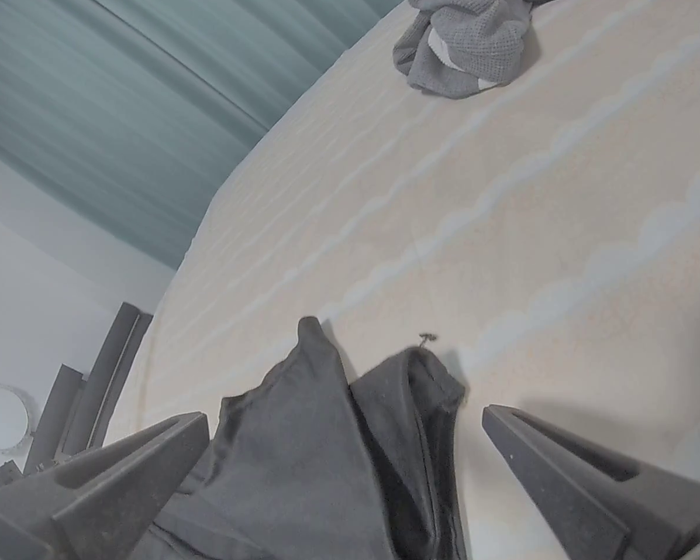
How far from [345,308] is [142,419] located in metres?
0.54

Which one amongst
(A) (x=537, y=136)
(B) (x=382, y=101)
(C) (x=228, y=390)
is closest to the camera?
(A) (x=537, y=136)

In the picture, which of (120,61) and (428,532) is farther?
(120,61)

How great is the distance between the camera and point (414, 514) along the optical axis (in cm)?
10.8

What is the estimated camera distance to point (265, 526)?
6.21 inches

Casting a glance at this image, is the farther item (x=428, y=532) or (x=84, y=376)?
(x=84, y=376)

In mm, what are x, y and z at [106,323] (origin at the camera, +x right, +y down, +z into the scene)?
(-1866, 360, 1908)

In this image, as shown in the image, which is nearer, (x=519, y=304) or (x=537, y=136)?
(x=519, y=304)

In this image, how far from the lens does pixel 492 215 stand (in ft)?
0.52

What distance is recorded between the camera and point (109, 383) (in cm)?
167.0

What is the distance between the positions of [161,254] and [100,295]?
24.17 inches

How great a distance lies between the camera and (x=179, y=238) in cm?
216.1

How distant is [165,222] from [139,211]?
214mm

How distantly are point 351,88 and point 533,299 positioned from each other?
0.57 metres

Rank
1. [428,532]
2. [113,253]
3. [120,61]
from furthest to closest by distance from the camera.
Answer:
[113,253] → [120,61] → [428,532]

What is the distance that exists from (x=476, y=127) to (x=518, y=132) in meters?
0.04

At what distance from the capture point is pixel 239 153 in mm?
1553

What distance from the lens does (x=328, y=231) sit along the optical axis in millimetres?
291

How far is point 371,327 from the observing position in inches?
7.39

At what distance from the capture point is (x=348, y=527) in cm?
12.4

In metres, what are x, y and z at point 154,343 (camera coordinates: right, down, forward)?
(-0.543, 0.181, 0.740)

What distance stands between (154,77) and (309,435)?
1.85m

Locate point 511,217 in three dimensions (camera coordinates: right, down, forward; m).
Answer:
(0.087, -0.033, 0.149)
